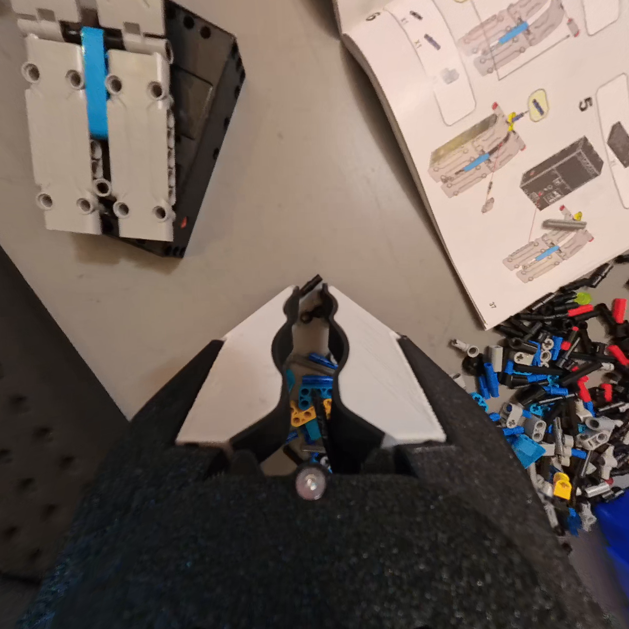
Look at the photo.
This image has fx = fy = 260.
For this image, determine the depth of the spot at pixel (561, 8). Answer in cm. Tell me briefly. Roughly 12.9 centimetres.
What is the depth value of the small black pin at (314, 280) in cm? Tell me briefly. That's 15.7 centimetres.
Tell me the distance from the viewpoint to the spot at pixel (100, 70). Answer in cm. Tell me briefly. Around 10.7 centimetres.
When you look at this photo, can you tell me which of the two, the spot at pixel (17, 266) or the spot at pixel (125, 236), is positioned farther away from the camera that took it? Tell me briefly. The spot at pixel (17, 266).
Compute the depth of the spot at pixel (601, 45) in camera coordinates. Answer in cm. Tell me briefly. The spot at pixel (601, 45) sits about 13.6 centimetres away.
